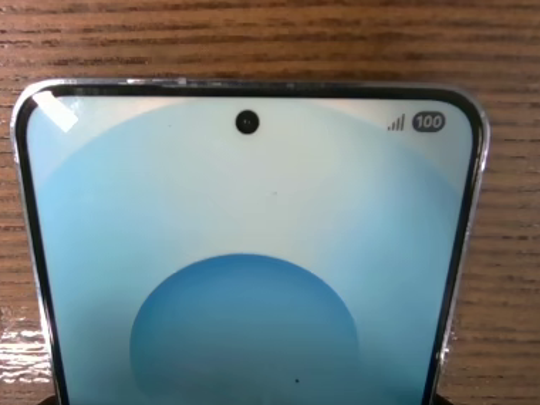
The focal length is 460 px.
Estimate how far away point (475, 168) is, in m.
0.065
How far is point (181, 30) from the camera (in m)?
0.070
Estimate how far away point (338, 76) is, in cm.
7.2
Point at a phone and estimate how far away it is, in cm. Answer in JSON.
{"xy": [250, 208], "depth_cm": 6.7}
